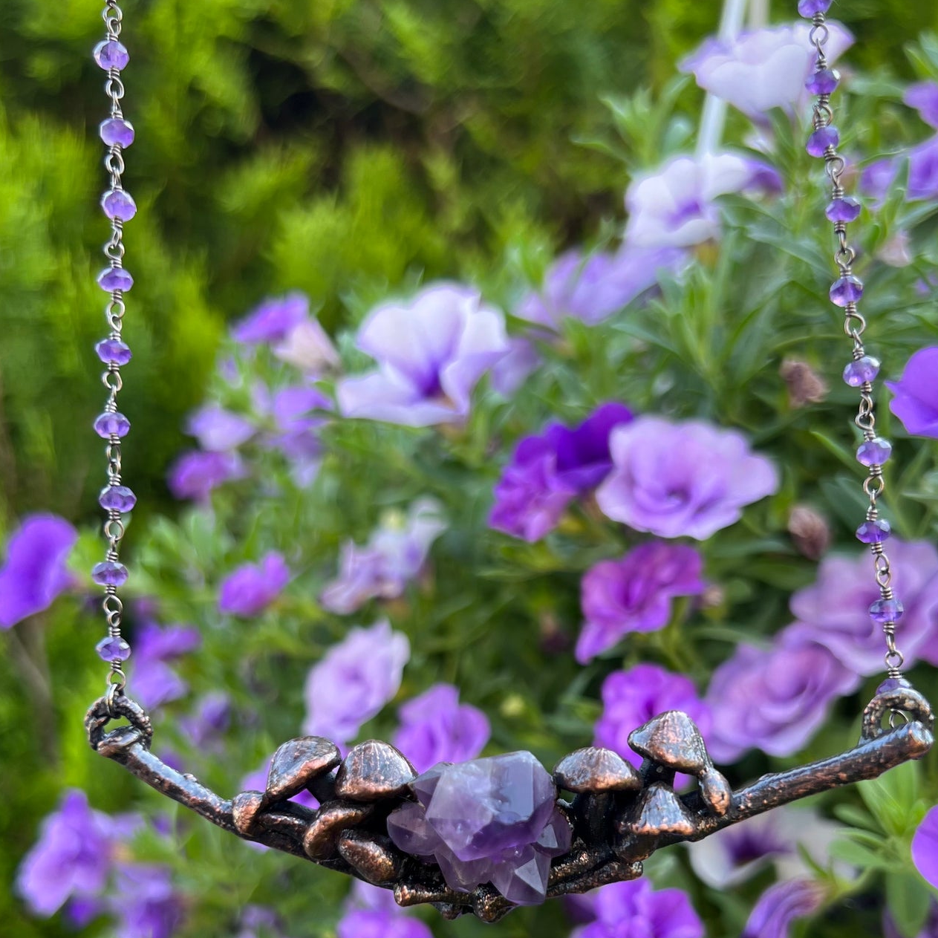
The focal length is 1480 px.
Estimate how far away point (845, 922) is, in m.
0.232
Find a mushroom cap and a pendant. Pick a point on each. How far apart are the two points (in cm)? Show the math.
Mushroom cap: at (595, 772), depth ≈ 16.0 cm
Pendant: at (502, 806), depth ≈ 15.6 cm
Gap across the image ≈ 1.1 cm
Depth gap = 16.0 - 15.6 = 0.4 cm
Total distance = sqrt(gap across the image^2 + depth gap^2) = sqrt(1.1^2 + 0.4^2) = 1.2 cm
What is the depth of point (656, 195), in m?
0.233
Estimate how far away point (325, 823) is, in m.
0.163
